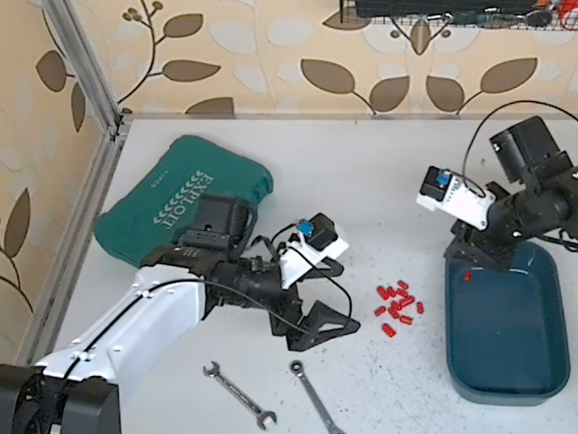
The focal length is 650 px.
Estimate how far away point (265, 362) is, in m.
0.923
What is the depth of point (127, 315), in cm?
54.4
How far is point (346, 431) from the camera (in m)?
0.870
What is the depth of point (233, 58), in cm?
116.4
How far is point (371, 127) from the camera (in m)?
1.239
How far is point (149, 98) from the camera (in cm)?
123.4
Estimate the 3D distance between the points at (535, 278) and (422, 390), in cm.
24.7
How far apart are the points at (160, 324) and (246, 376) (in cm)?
39.0
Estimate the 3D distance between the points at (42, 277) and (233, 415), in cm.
43.1
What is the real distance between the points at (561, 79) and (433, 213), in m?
0.542
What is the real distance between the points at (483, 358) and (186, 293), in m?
0.471
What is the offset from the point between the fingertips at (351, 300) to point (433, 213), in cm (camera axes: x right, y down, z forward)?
10.2, -11.4, -3.4
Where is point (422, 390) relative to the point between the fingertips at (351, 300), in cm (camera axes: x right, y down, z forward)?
9.6, 13.8, 7.5
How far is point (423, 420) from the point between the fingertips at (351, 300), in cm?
20.3
